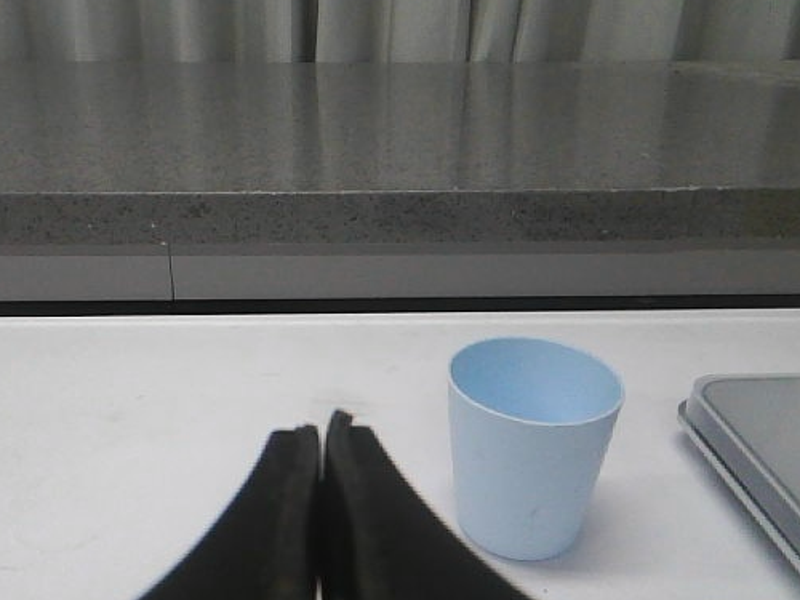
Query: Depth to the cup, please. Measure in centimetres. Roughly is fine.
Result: 33 cm
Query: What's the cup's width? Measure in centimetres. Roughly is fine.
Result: 7 cm
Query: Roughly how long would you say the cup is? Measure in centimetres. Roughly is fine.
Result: 10 cm
